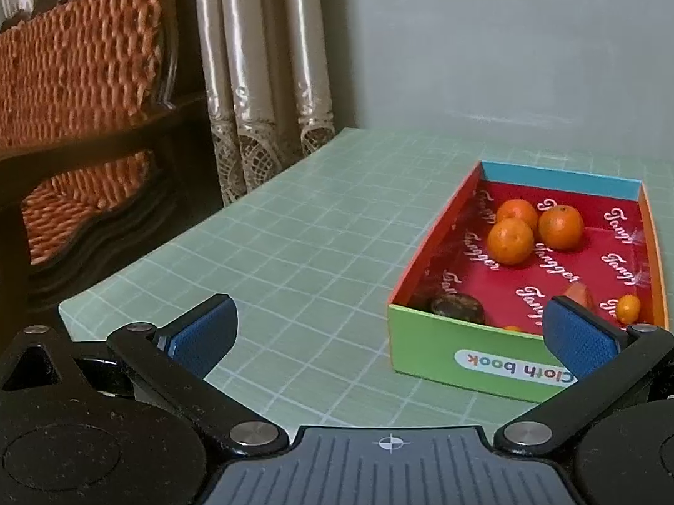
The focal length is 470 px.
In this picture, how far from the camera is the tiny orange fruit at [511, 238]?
37.4 cm
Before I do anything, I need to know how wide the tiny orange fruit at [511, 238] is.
3.9 cm
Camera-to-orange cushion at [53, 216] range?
85.9 cm
